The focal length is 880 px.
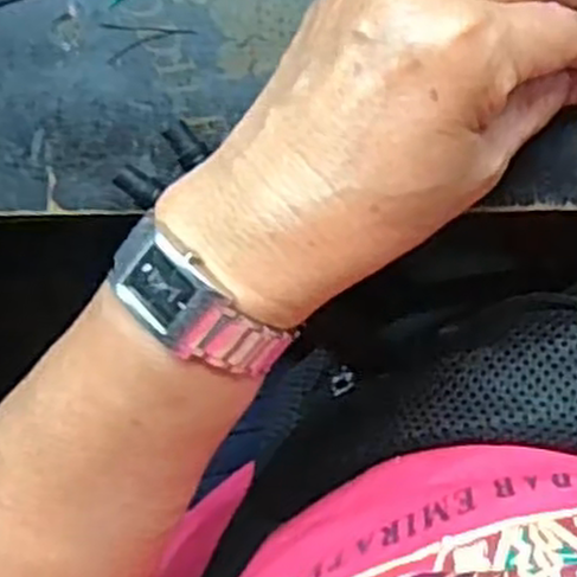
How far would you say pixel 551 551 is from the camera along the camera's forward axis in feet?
0.864

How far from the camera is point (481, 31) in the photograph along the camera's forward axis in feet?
0.712

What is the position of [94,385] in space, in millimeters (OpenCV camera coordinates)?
(-52, 25, 263)

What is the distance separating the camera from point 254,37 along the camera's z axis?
0.311 meters

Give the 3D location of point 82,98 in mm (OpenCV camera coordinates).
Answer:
(-74, -70, 328)

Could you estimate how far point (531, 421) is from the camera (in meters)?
0.308

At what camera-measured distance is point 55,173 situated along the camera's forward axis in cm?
33.2

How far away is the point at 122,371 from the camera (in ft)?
0.844

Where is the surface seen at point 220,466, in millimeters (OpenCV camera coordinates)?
(-27, 74, 405)

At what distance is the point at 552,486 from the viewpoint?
0.276 meters

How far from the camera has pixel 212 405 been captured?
10.44 inches

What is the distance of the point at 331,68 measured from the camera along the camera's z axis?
23.4 centimetres
